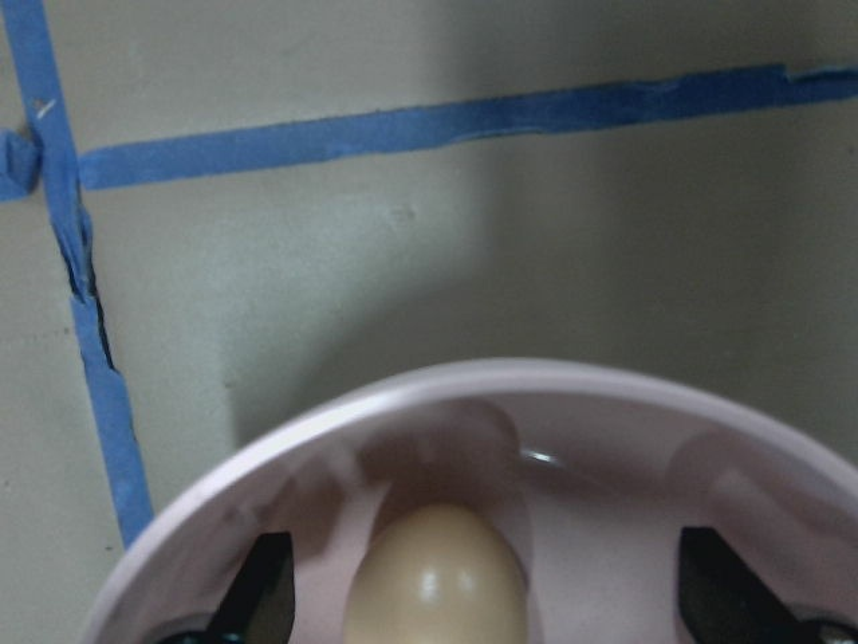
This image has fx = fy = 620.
**Question:** Looking at this photo, what's the depth of the egg? Reply in plain English.
**Answer:** In camera coordinates, the egg has a depth of 13.4 centimeters.

**Question:** Quick one: lateral offset from the jaws to the egg? Reply in plain English.
**Answer:** Laterally, the egg lies away from the gripper tips by 1.1 centimeters left.

